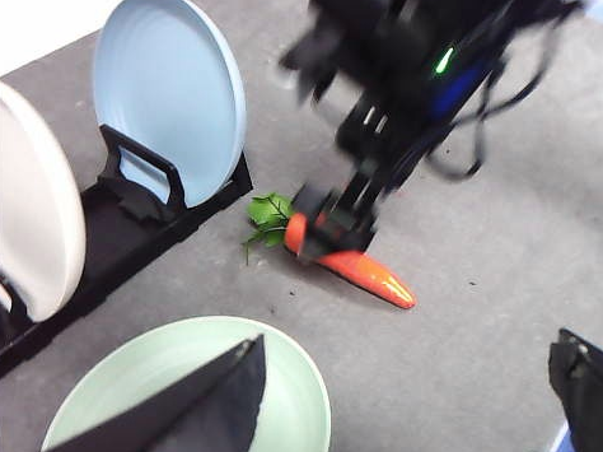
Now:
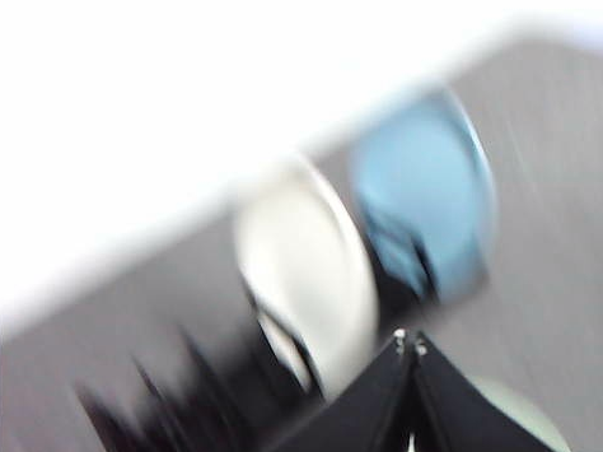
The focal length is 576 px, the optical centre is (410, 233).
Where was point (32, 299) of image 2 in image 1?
out of view
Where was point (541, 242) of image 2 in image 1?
[309, 125]
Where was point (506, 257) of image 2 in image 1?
[271, 142]
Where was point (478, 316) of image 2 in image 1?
[235, 207]
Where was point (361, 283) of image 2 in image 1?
[53, 173]
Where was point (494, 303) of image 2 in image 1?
[253, 193]
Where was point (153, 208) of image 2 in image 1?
out of view
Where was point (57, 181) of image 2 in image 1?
out of view
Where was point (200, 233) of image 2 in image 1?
out of view
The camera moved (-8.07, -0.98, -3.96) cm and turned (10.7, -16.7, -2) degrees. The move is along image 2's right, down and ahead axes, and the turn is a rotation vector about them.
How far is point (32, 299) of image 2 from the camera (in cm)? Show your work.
Match in image 1: out of view, so can't triangulate
Depth by eye ≈ 72.3 cm
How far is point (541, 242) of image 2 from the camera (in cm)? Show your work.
Match in image 1: (309, 125)
Lens distortion: small
Corrected for the turn = (309, 125) rotated by (-10.7, 16.7, 2) degrees = (481, 234)
Shift in x = 481 - 541 = -60 px
Pixels from centre = 481 - 410 = 71 px
Depth = (focal length * move right - pixels from centre * move ahead) / shift = (576 * (-8.07) - 71 * (-3.96)) / (-60) = (-4648.32 - (-281.16)) / (-60) = -4367.16 / (-60) = 72.8 cm
